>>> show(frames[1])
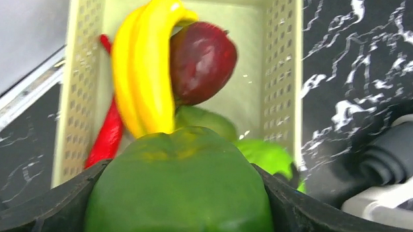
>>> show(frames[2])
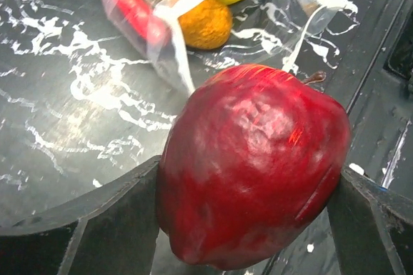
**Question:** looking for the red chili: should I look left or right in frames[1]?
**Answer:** Left

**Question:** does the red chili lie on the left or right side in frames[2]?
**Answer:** Left

